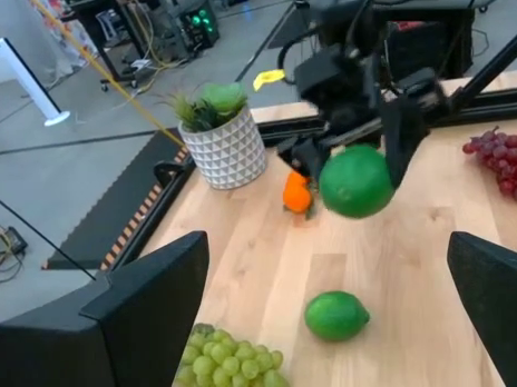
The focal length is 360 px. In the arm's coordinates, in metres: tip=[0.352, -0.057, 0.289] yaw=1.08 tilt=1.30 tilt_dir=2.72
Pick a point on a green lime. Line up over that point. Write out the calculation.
Green lime: at (338, 316)
Where the gripper would land: below the image
Error right in the image ≈ -0.025 m
Error up in the image ≈ 0.153 m
Image right, in the arm's axes = (cos(yaw), sin(yaw)) = (cos(1.08), sin(1.08)) = (0.471, 0.882)
Image up, in the arm's axes = (-sin(yaw), cos(yaw)) = (-0.882, 0.471)
Move = error right × image right + error up × image up = -0.025 × (0.471, 0.882) + 0.153 × (-0.882, 0.471) = (-0.147, 0.050) m
Goal = tip + move = (0.352, -0.057) + (-0.147, 0.050) = (0.205, -0.007) m
Distance to move = √((-0.147)² + 0.050²) = 0.155 m
Lined up already (within 0.02 m)? 0.155 ≥ 0.02, so no
